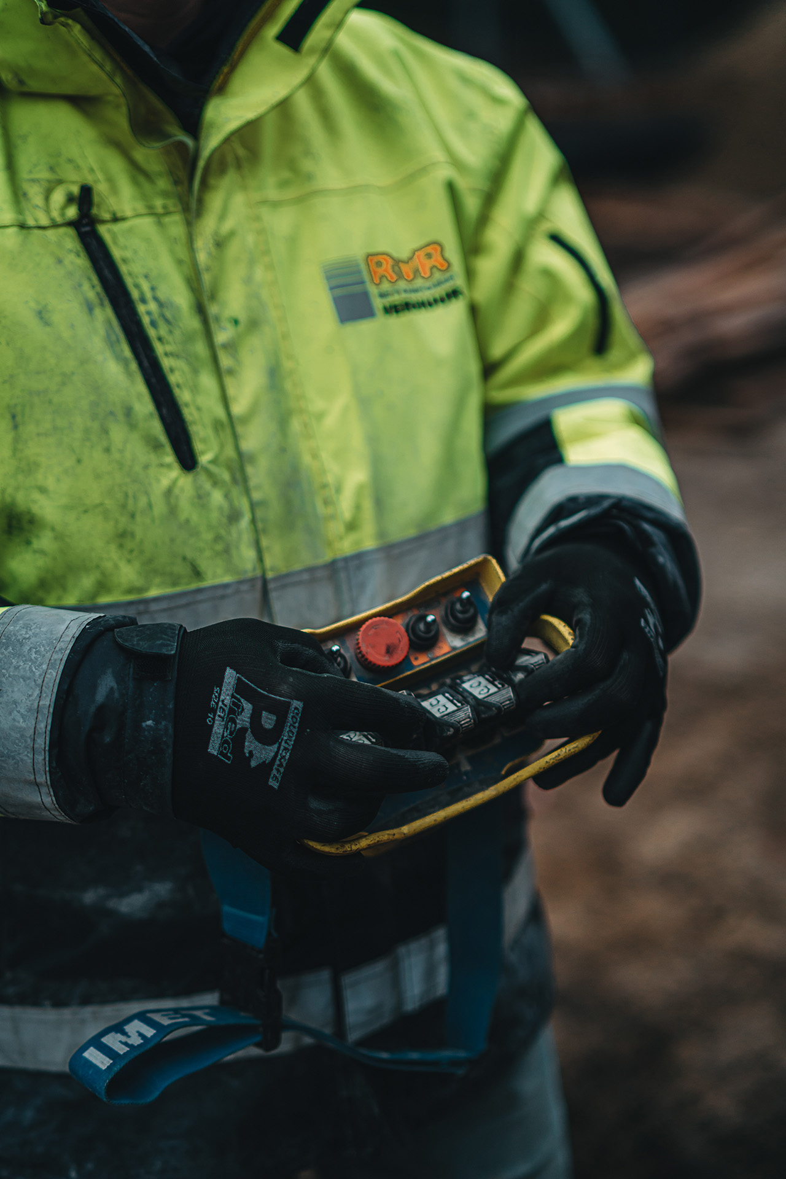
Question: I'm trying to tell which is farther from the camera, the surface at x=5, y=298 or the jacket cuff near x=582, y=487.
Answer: jacket cuff near x=582, y=487

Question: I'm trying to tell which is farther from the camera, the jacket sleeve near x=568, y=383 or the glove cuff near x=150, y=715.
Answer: jacket sleeve

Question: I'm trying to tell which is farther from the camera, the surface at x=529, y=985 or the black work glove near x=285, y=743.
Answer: surface at x=529, y=985

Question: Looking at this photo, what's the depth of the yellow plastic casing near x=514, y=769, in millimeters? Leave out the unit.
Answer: 841

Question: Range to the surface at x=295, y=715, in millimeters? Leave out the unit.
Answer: 744

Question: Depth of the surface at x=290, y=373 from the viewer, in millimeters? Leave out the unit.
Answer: 849

